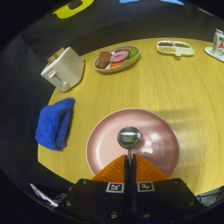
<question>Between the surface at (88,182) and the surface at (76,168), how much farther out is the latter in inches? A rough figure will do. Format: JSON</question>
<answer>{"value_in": 7}</answer>
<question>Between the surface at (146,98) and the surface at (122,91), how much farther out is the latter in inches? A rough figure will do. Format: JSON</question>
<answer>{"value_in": 2}</answer>
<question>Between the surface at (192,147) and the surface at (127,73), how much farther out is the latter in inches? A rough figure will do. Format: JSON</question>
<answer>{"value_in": 7}</answer>
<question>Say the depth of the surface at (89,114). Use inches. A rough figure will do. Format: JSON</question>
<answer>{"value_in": 12}</answer>
